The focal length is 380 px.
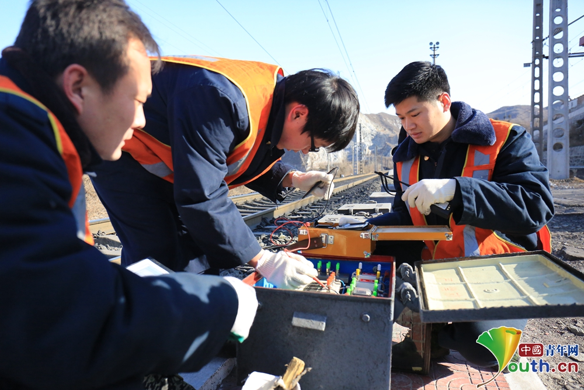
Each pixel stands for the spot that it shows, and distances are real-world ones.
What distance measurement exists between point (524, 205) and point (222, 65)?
6.44 ft

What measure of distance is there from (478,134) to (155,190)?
214 cm

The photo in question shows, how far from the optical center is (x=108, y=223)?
6004 millimetres

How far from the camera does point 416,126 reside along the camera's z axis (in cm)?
284

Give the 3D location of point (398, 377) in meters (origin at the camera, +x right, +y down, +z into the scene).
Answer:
(0.60, 1.03, 2.14)

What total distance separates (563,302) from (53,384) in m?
1.67

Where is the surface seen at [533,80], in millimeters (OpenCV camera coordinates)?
(17256, -8138, 27109)

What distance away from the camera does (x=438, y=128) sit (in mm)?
2836

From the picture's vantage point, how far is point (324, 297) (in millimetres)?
1573

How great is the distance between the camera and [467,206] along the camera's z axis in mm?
2188

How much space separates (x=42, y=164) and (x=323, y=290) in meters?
1.40

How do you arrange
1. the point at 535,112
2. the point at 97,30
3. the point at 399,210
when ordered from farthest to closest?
1. the point at 535,112
2. the point at 399,210
3. the point at 97,30

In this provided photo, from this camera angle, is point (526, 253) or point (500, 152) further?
point (500, 152)

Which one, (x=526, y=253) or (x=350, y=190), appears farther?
(x=350, y=190)

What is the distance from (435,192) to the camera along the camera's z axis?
89.1 inches

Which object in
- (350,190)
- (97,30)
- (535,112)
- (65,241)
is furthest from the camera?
(535,112)

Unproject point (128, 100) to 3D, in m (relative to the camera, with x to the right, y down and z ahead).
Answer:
(-0.52, -0.30, 1.21)

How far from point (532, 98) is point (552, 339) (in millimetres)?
29286

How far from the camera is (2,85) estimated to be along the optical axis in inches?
35.5

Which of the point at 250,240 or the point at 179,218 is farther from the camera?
the point at 179,218

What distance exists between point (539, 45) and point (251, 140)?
32092 millimetres

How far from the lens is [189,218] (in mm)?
1876

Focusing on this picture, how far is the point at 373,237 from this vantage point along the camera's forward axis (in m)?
2.28
